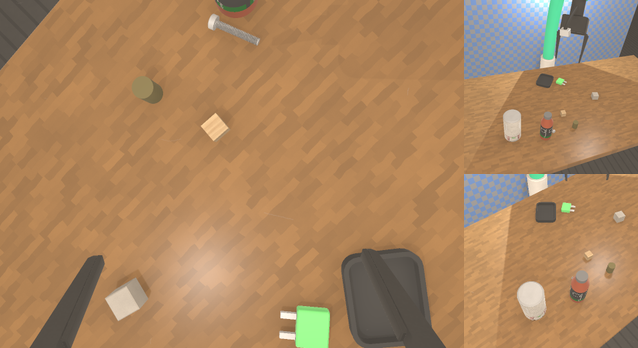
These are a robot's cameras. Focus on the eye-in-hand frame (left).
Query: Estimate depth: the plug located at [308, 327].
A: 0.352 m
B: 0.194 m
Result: A
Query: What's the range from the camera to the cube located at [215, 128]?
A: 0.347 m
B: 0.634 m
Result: A
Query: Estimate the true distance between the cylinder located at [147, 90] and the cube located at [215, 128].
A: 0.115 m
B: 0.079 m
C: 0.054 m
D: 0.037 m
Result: B
